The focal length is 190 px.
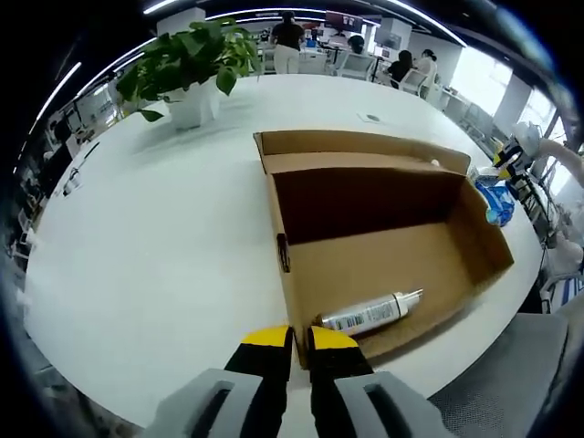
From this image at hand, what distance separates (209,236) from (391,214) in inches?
9.56

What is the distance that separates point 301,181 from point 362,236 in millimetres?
114

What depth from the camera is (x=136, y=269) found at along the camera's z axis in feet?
0.641

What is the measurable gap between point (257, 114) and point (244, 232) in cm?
35.4

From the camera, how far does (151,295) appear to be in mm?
182

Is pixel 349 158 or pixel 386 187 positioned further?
pixel 349 158

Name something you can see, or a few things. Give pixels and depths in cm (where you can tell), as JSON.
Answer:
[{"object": "spray bottle", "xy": [370, 314], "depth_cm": 16.2}, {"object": "shoe box", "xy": [383, 264], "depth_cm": 22.1}, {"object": "potted plant", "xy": [191, 68]}, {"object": "white table", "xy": [156, 246], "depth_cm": 21.5}]

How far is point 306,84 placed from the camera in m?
0.583

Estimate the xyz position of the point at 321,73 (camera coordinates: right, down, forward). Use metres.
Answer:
(0.295, -2.379, 2.001)

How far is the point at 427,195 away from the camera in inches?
8.87

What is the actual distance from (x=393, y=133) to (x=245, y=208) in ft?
1.393

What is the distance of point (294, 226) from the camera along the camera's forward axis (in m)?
0.219

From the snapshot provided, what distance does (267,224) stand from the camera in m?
0.243

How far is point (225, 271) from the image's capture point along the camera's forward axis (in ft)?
0.683

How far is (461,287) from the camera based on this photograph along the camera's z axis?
0.207 meters

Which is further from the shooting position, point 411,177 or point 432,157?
point 432,157

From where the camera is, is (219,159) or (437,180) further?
(219,159)

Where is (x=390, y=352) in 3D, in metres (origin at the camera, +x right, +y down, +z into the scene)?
(0.098, 0.126, 0.169)
